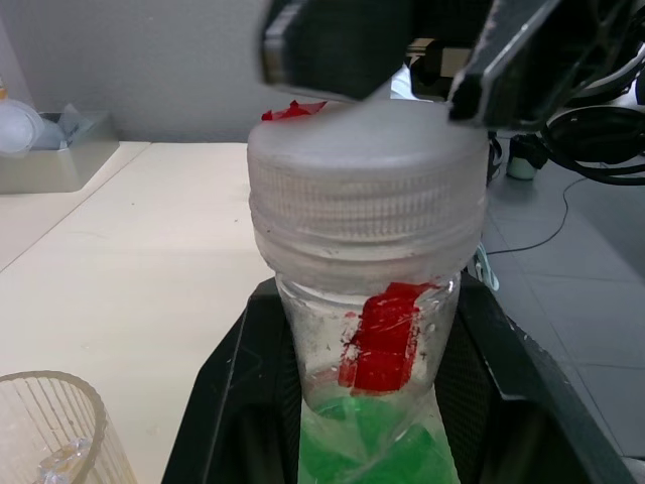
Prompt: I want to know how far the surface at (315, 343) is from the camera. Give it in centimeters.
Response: 6.5 cm.

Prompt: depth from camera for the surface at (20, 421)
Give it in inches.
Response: 5.7 in.

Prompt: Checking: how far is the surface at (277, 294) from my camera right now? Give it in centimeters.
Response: 7.3 cm.

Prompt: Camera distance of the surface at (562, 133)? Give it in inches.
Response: 10.8 in.

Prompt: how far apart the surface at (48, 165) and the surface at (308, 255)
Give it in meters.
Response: 0.522 m.

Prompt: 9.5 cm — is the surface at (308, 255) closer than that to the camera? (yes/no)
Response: Yes.

